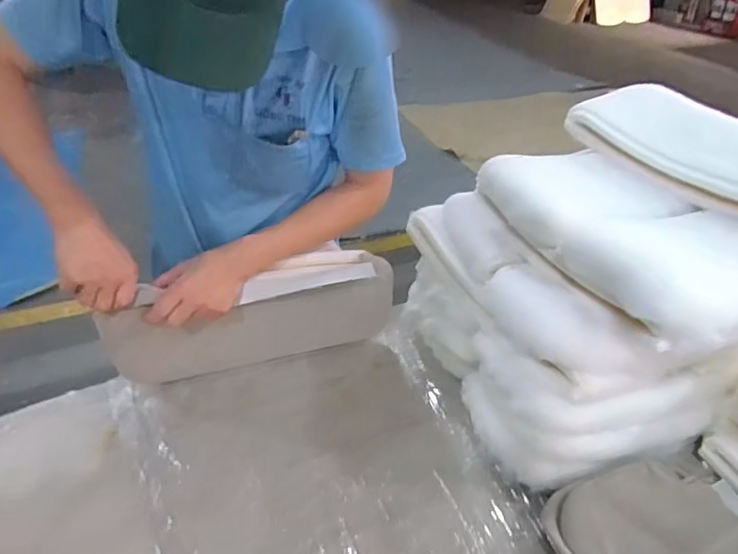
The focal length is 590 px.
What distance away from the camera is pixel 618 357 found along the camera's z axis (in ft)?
2.408

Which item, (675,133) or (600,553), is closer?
(600,553)

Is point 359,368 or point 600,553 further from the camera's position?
point 359,368

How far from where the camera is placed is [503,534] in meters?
0.779

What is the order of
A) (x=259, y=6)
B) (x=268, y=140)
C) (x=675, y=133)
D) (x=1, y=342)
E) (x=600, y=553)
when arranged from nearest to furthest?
(x=259, y=6)
(x=600, y=553)
(x=268, y=140)
(x=675, y=133)
(x=1, y=342)

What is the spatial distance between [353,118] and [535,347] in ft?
1.372

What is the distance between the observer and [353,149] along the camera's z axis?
0.901 m

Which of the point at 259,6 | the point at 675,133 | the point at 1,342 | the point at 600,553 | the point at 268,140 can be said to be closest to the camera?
the point at 259,6

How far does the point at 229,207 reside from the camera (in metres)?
0.948

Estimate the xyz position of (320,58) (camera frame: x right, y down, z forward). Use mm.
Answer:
(-62, -285, 786)

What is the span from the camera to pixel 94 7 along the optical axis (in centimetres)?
83.1

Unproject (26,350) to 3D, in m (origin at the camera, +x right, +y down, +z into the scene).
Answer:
(-1.161, 0.254, 2.159)

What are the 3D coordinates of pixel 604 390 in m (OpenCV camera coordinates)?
(0.323, 0.156, 0.769)

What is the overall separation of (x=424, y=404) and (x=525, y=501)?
229 millimetres

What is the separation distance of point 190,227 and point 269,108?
0.253 metres

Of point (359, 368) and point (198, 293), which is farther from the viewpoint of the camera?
point (359, 368)

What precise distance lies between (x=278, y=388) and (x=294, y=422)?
85 millimetres

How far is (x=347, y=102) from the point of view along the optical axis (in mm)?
851

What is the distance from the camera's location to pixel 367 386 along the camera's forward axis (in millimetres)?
1027

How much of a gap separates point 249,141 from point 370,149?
174mm

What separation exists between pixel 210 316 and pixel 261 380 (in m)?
0.218

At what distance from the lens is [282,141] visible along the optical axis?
865mm

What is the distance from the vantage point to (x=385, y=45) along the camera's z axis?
84.9 cm
